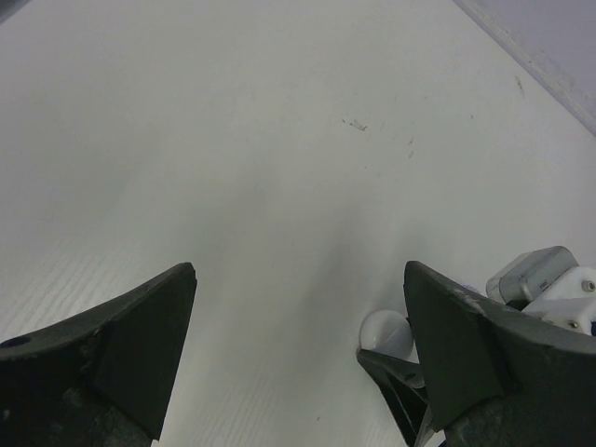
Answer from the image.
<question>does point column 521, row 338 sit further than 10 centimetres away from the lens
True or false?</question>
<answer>False.</answer>
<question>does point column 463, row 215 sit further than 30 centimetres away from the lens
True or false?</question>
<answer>True.</answer>
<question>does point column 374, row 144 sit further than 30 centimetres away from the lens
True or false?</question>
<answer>True.</answer>
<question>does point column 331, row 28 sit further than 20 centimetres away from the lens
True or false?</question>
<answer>True.</answer>
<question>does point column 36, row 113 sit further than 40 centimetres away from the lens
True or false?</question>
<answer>False.</answer>
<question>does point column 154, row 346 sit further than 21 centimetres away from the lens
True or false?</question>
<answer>False.</answer>
